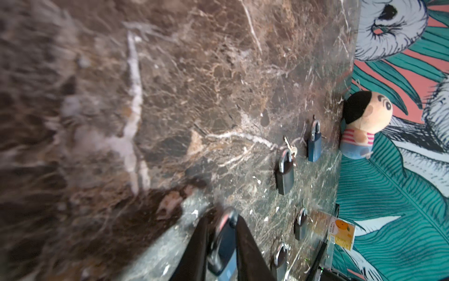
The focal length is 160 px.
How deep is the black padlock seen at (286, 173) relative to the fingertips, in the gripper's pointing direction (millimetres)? Looks like 82 millimetres.
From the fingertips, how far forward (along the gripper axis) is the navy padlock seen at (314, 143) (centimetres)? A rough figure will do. Around 15 centimetres to go.
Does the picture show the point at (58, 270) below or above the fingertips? The point at (58, 270) appears below the fingertips in the picture.
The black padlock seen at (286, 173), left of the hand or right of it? Easy: right.
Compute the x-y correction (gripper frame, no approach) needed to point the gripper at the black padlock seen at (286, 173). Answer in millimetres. It's 78 millimetres to the right and 30 millimetres down in the gripper's frame.
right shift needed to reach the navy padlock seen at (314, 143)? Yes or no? yes
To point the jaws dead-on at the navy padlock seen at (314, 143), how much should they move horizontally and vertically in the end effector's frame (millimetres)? In the gripper's own frame, pointing the fingers straight at the navy padlock seen at (314, 143) calls for a shift of 151 millimetres to the right and 34 millimetres down.
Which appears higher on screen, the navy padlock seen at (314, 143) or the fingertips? In the camera image, the navy padlock seen at (314, 143) appears higher than the fingertips.
